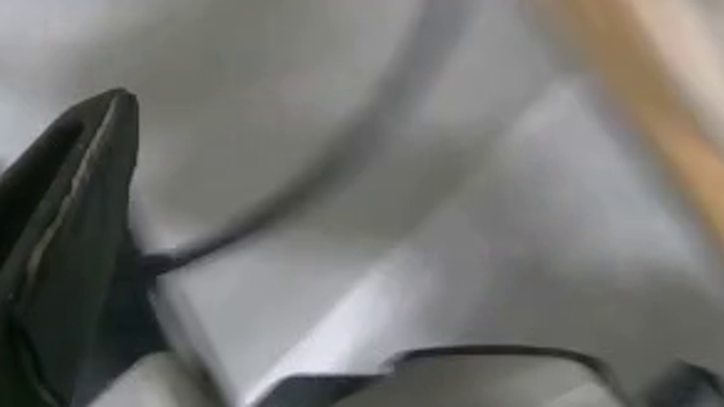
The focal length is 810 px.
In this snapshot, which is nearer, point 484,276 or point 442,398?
point 442,398

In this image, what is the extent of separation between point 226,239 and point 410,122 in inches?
8.89

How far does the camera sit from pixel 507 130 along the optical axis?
0.93 meters

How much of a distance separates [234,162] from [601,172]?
381 millimetres

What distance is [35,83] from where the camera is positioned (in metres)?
0.66

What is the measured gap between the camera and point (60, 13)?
2.068 ft

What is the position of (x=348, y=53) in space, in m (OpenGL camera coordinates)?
(-0.013, 0.144, -0.767)

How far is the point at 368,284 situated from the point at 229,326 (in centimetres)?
16.8

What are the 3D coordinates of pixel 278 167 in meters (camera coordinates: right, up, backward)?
(-0.083, 0.038, -0.819)

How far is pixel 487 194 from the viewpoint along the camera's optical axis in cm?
92.0

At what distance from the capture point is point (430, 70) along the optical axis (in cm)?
82.2

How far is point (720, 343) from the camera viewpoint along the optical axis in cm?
71.6

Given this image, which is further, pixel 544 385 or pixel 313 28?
pixel 313 28

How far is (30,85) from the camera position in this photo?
2.154 feet

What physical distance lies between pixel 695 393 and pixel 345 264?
1.593 ft

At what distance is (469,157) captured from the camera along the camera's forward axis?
927 mm

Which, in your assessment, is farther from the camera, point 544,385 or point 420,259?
point 420,259

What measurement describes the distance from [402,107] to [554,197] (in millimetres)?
192

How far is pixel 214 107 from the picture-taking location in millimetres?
743

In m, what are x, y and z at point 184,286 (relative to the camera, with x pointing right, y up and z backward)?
(-0.185, -0.085, -0.862)

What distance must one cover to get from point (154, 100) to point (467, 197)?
1.259 feet
